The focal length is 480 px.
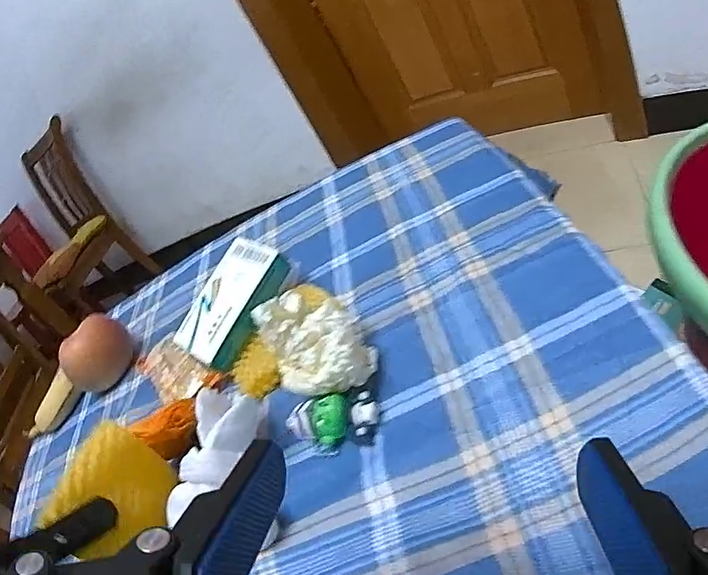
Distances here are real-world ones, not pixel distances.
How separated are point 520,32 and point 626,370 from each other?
1416mm

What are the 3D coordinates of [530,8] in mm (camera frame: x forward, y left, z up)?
(1189, -494, 860)

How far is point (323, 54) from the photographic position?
139.9cm

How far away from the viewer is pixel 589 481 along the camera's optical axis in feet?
0.31

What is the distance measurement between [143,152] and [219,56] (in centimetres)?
54.3

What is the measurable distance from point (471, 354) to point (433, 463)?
6.0cm

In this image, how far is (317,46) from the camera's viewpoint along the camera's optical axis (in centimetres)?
136.8

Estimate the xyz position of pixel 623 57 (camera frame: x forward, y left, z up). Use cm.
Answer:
(101.6, -68.8, 63.6)

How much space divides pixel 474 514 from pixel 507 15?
4.820 ft

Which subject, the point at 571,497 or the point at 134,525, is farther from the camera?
the point at 134,525

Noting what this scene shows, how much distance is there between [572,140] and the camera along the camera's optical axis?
1304mm

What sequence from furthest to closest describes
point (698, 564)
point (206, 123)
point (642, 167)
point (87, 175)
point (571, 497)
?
1. point (87, 175)
2. point (206, 123)
3. point (642, 167)
4. point (571, 497)
5. point (698, 564)

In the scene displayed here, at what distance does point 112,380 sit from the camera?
0.39 meters

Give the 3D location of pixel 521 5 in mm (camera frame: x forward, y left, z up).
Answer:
(1193, -466, 868)

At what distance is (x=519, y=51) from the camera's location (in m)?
1.30

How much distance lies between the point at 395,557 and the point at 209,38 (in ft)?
4.95

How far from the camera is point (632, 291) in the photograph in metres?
0.21

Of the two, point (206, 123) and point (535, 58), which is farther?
point (206, 123)

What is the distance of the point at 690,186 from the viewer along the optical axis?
28.2 centimetres

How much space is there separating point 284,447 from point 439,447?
91 millimetres

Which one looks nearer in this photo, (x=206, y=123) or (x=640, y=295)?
(x=640, y=295)

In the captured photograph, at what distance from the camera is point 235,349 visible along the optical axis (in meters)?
0.31

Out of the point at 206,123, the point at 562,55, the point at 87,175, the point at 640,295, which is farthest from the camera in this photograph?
the point at 87,175
